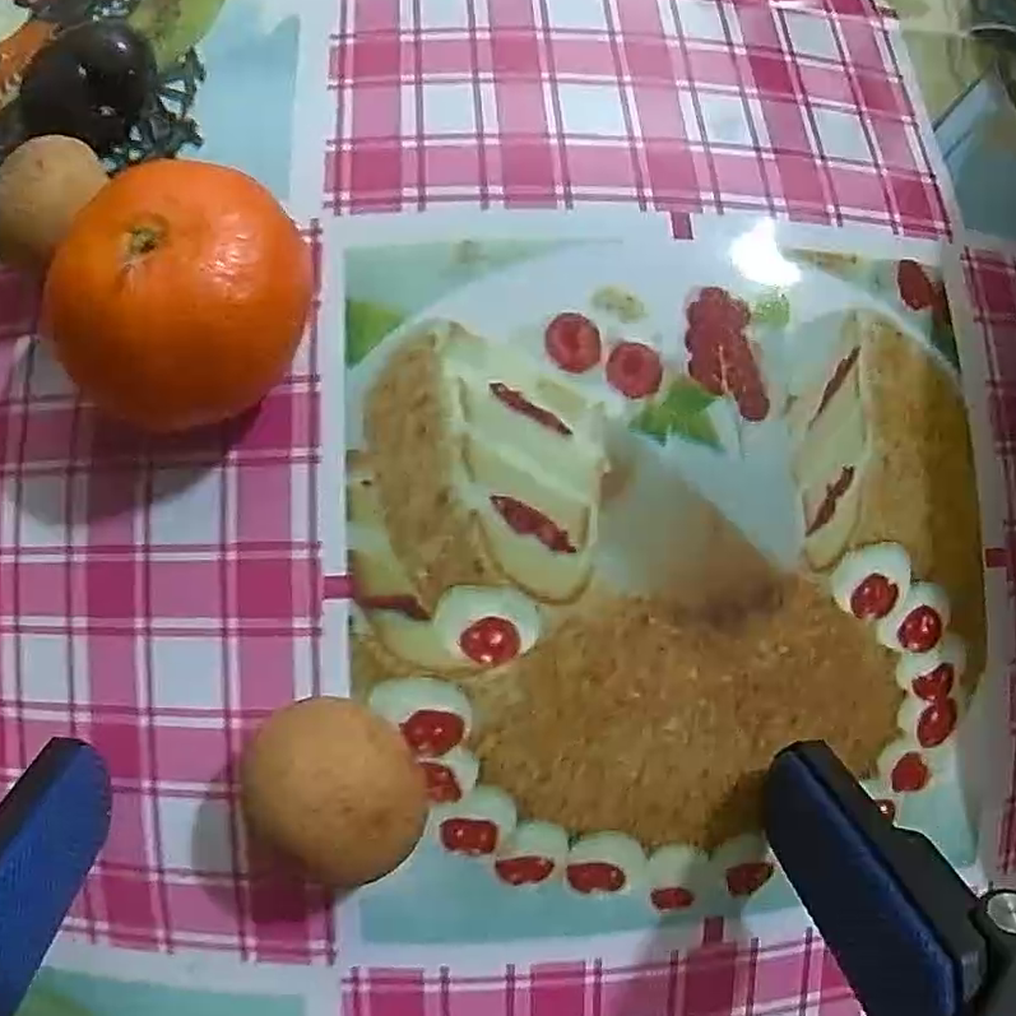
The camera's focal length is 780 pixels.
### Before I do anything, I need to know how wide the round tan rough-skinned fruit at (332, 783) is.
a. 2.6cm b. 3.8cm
a. 2.6cm

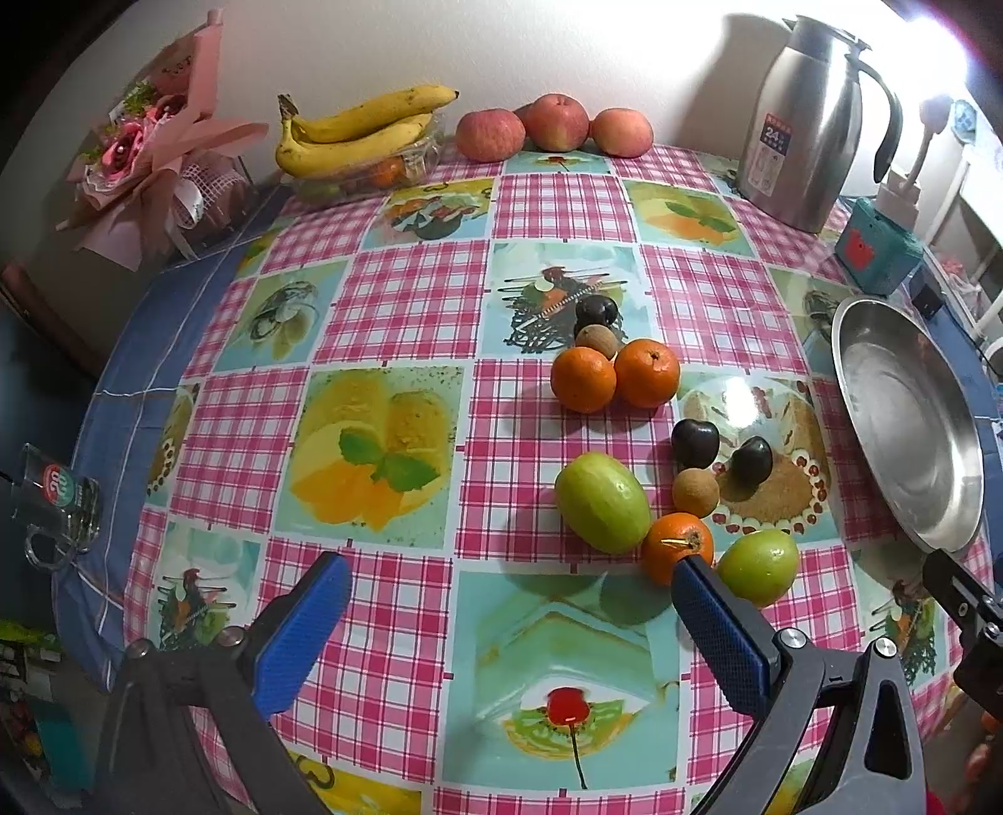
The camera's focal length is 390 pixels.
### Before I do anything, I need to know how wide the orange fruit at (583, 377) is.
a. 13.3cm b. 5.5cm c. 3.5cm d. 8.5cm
c. 3.5cm

